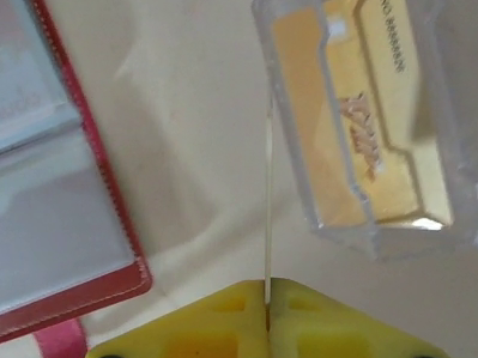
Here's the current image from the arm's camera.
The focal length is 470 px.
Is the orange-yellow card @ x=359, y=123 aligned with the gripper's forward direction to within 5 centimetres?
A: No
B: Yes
B
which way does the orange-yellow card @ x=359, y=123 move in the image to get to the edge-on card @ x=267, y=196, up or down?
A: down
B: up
A
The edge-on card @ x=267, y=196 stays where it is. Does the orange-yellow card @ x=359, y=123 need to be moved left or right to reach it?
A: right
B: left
B
